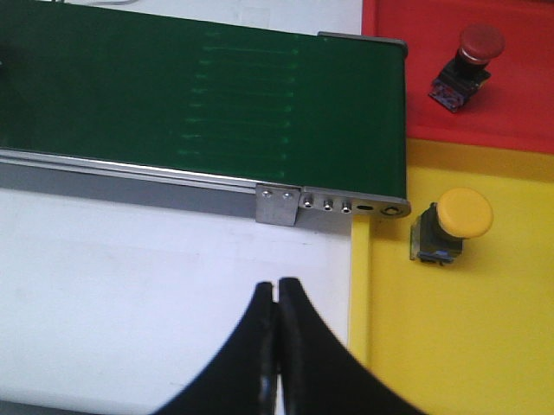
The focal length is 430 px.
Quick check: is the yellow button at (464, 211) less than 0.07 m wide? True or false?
true
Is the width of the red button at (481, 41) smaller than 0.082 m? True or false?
true
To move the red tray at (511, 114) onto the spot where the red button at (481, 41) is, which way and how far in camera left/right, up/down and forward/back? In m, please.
left: 0.059 / up: 0.051 / back: 0.062
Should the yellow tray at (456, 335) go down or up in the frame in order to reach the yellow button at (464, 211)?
up
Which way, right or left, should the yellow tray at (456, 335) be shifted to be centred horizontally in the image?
left
